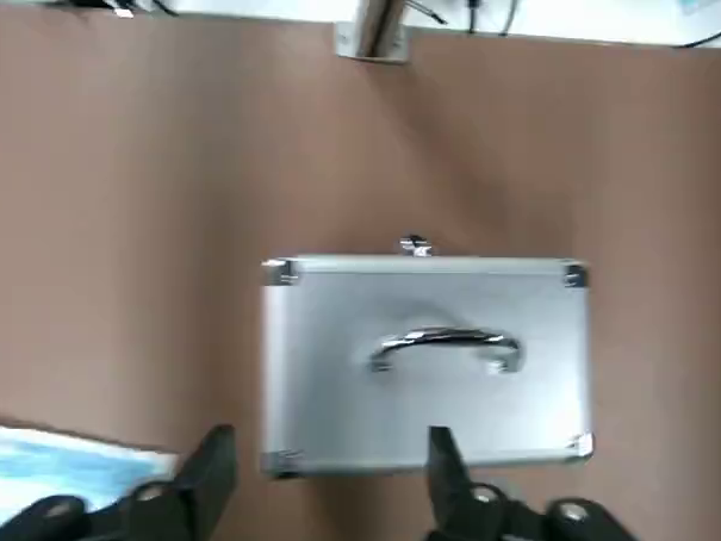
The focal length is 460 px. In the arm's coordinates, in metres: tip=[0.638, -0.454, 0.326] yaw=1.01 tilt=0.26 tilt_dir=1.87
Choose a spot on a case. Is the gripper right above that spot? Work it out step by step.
Case: pixel (319, 359)
Spot straight below the gripper: (308, 381)
Gap right in the picture ≈ 0.007 m
Gap up in the picture ≈ 0.015 m
Picture right, in the arm's axes = (cos(yaw), sin(yaw)) = (cos(1.01), sin(1.01)) = (0.532, 0.847)
Picture up, in the arm's axes = (-sin(yaw), cos(yaw)) = (-0.847, 0.532)
Move = gap right × picture right + gap up × picture up = 0.007 × (0.532, 0.847) + 0.015 × (-0.847, 0.532) = (-0.009, 0.014) m
New position = tip + move = (0.638, -0.454) + (-0.009, 0.014) = (0.629, -0.440) m
Length of the move = √((-0.009)² + 0.014²) = 0.017 m
Lined up (within 0.02 m)? 0.017 < 0.02, so yes
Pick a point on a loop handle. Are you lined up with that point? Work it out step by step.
Loop handle: pixel (446, 336)
Spot straight below the gripper: (308, 381)
Gap right in the picture ≈ 0.096 m
Gap up in the picture ≈ 0.031 m
Picture right, in the arm's axes = (cos(yaw), sin(yaw)) = (cos(1.01), sin(1.01)) = (0.532, 0.847)
Picture up, in the arm's axes = (-sin(yaw), cos(yaw)) = (-0.847, 0.532)
Move = gap right × picture right + gap up × picture up = 0.096 × (0.532, 0.847) + 0.031 × (-0.847, 0.532) = (0.025, 0.098) m
New position = tip + move = (0.638, -0.454) + (0.025, 0.098) = (0.663, -0.356) m
Length of the move = √(0.025² + 0.098²) = 0.101 m
Lined up (within 0.02 m)? 0.101 ≥ 0.02, so no
